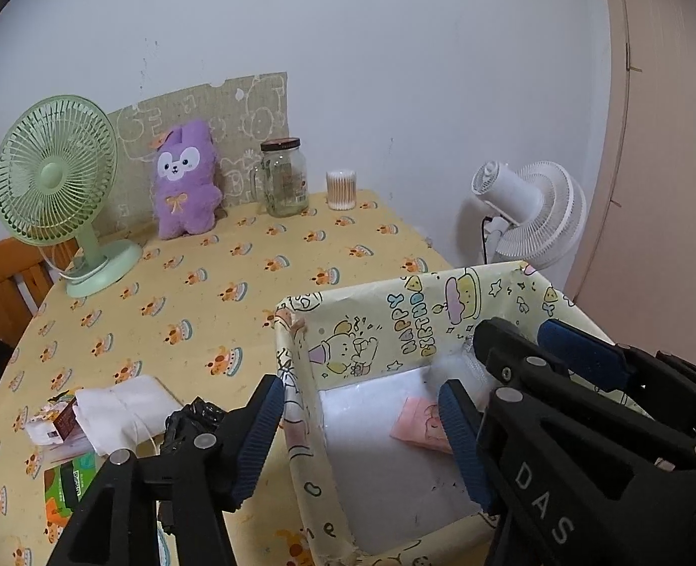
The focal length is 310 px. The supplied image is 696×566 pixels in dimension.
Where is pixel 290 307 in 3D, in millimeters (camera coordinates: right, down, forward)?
(-34, 14, 181)

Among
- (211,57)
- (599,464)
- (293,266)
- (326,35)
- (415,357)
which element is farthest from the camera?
(326,35)

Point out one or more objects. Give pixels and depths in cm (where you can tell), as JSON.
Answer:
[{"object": "green fan", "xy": [60, 187]}, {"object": "white folded cloth", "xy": [115, 410], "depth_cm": 16.9}, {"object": "purple plush", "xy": [184, 187], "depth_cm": 48.1}, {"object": "glass jar", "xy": [283, 177]}, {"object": "cotton-swab cup", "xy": [341, 191], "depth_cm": 56.2}, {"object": "black crumpled bag", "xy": [190, 420], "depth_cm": 18.3}]

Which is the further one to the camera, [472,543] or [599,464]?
[472,543]

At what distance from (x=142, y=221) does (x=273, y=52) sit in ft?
1.488

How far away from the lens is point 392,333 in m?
0.210

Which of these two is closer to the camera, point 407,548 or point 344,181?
point 407,548

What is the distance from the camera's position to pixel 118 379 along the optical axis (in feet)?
0.809

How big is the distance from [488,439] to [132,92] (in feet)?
2.397

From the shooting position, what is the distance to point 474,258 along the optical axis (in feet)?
2.961

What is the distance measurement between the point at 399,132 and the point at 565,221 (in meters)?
0.412

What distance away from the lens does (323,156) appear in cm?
62.9

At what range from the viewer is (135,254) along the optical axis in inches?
18.15

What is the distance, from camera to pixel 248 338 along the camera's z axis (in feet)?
0.979

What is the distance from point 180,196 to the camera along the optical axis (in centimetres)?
48.2

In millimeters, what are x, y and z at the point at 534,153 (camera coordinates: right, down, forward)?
(551, -397, 749)

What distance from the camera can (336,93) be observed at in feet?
1.837

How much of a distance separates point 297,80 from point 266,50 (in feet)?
0.312
